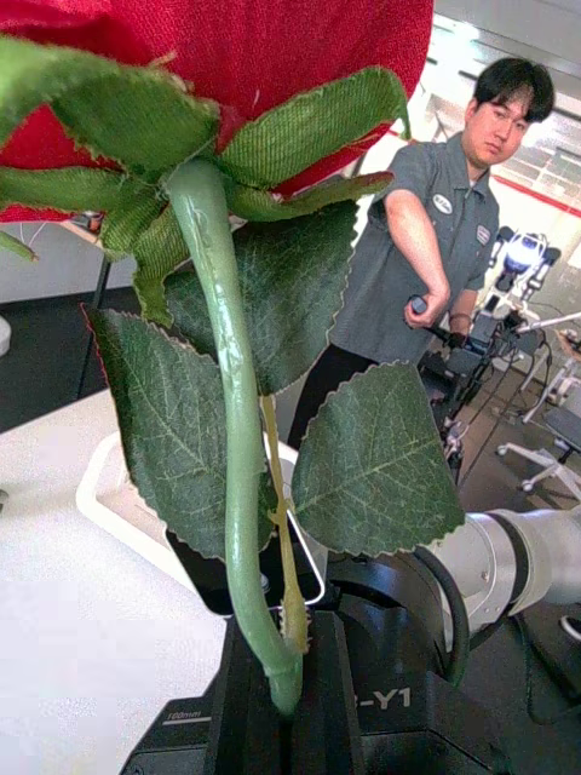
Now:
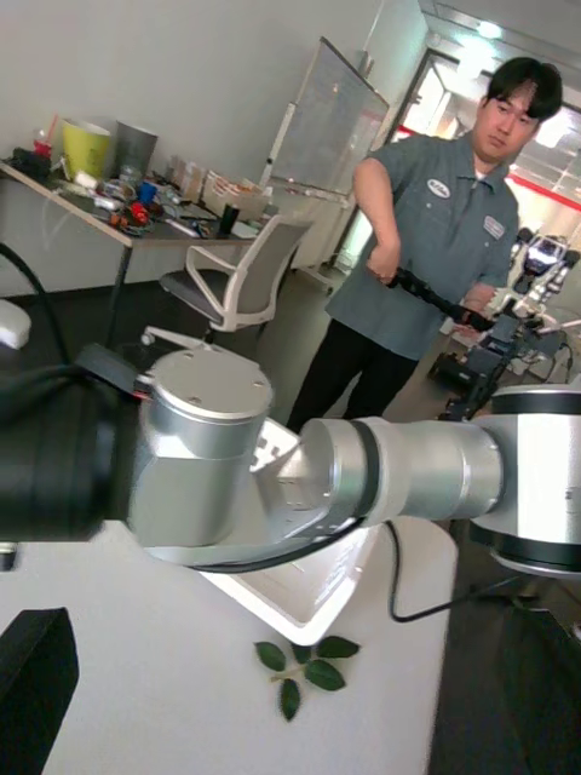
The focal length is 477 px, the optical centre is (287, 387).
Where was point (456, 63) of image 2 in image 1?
[434, 64]
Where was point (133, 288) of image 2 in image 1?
[114, 293]
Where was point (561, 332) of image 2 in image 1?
[539, 331]
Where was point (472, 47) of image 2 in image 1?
[449, 48]
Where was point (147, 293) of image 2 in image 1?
[130, 298]
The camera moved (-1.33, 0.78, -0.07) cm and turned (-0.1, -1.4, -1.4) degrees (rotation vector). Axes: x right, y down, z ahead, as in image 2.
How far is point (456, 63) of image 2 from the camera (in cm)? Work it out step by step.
Match in image 1: (434, 64)
Lens distortion: too large to triangulate
Depth by eye ≈ 524.7 cm
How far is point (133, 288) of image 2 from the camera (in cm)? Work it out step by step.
Match in image 1: (114, 293)
Lens distortion: small
Without the rotation = (114, 293) rotated by (0.1, 1.4, 1.4) degrees = (129, 289)
Parallax in x = 129 − 133 = -4 px, too small to triangulate
Depth by eye ≈ 322.0 cm
